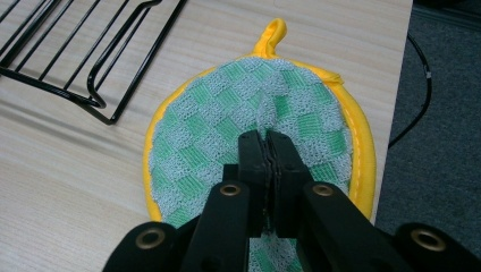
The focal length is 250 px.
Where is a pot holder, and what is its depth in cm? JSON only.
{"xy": [262, 93], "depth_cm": 13.3}
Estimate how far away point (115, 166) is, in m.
0.17
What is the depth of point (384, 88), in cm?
18.2
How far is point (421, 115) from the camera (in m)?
0.85
